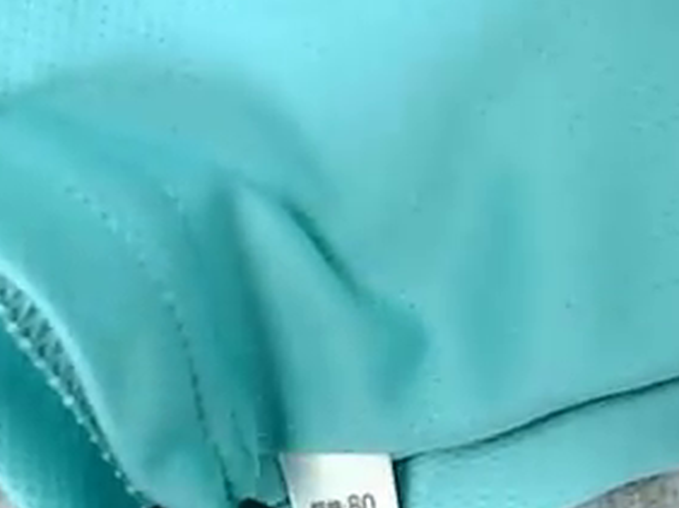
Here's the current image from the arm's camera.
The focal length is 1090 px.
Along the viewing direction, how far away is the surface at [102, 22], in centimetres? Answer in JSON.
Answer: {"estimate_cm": 13.2}
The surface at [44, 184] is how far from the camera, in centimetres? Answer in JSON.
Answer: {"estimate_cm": 12.9}
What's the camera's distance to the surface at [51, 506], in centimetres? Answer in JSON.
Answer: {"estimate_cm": 13.6}
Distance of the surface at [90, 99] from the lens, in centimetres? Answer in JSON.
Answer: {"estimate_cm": 13.3}
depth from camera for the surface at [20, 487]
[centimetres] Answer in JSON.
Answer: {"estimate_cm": 13.6}
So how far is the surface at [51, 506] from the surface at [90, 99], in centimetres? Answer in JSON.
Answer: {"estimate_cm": 5.1}
